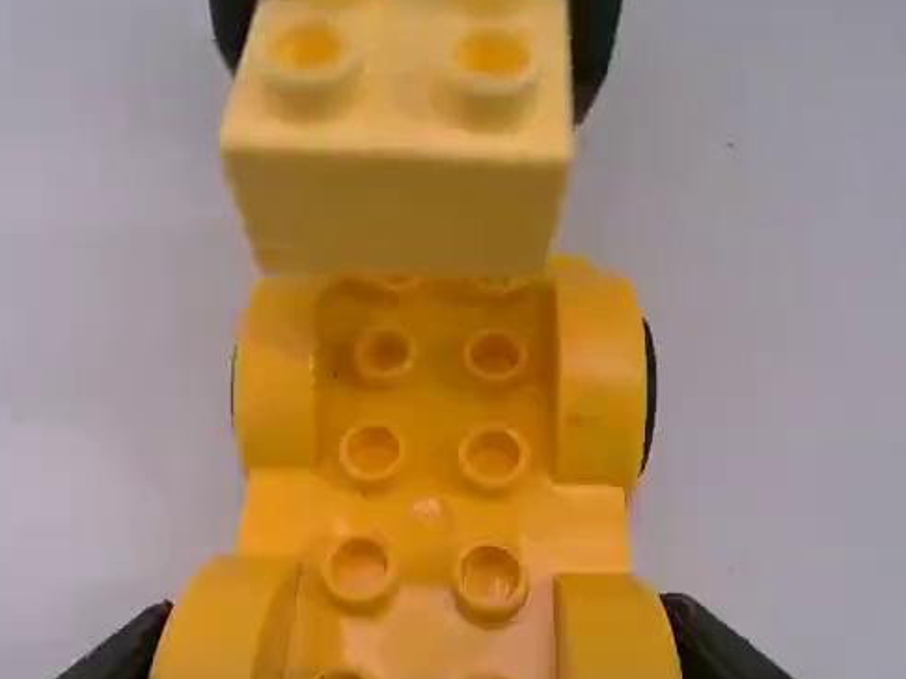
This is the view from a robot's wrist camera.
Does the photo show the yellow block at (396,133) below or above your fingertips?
In the photo, the yellow block at (396,133) is above the fingertips.
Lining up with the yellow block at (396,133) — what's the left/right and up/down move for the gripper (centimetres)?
Relative to where the gripper currently aims, the yellow block at (396,133) lies 0.2 cm to the left and 6.3 cm up.
